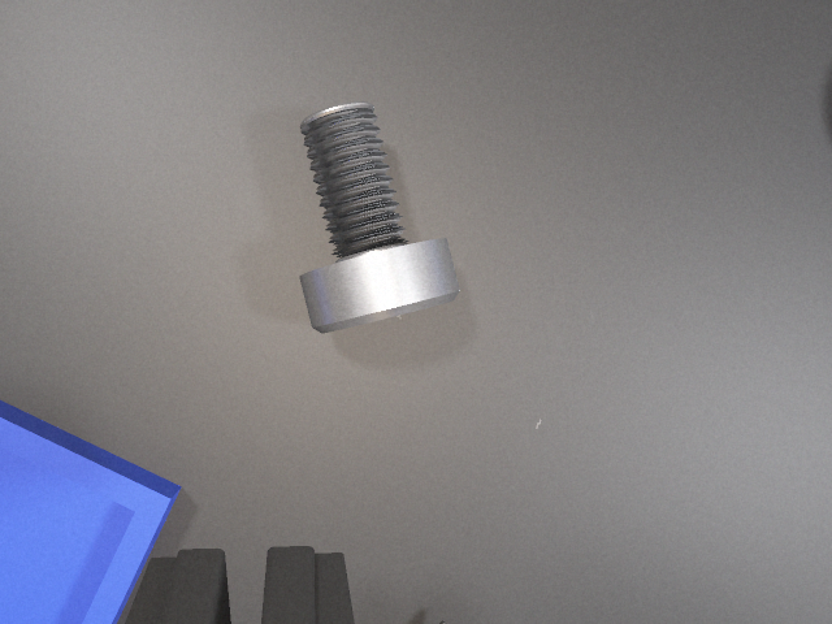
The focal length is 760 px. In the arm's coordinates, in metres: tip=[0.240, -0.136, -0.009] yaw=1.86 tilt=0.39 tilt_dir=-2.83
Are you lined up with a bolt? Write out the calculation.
Bolt: pixel (365, 230)
Where the gripper would land: (283, 480)
Offset right in the image ≈ 0.019 m
Offset up in the image ≈ 0.052 m
Image right, in the arm's axes = (cos(yaw), sin(yaw)) = (cos(1.86), sin(1.86)) = (-0.285, 0.958)
Image up, in the arm's axes = (-sin(yaw), cos(yaw)) = (-0.958, -0.285)
Move = offset right × image right + offset up × image up = 0.019 × (-0.285, 0.958) + 0.052 × (-0.958, -0.285) = (-0.055, 0.003) m
New position = tip + move = (0.240, -0.136) + (-0.055, 0.003) = (0.185, -0.133) m
Length of the move = √((-0.055)² + 0.003²) = 0.055 m
Lined up (within 0.02 m)? 0.055 ≥ 0.02, so no
